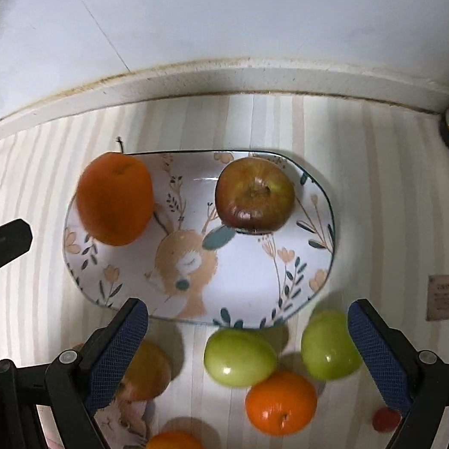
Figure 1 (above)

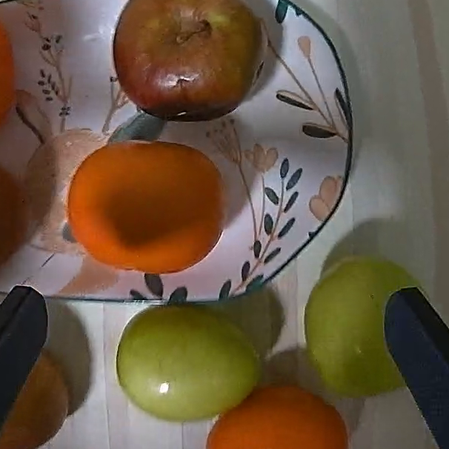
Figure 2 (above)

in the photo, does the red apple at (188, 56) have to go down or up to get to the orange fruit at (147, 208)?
down
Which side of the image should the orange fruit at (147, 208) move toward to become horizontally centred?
right
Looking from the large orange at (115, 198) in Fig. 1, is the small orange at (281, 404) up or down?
down
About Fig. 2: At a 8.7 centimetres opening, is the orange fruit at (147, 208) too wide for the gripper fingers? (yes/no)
no
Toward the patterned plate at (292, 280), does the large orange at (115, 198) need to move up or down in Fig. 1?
down
